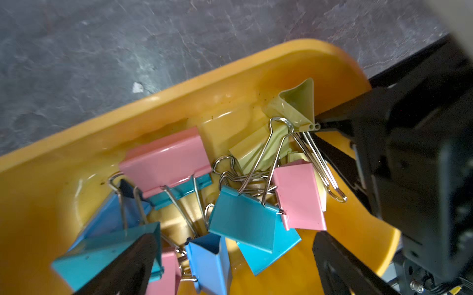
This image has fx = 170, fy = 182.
Q1. Say the depth of the pink clip located at (161, 163). Answer in a sentence.
A1. From the lens, the pink clip located at (161, 163) is about 10.4cm away.

Q2. Say the depth of the blue clip located at (207, 252). Answer in a sentence.
A2. From the lens, the blue clip located at (207, 252) is about 12.7cm away.

Q3. Test: the pink clip located at (161, 163) width greater than 5cm?
A3. No

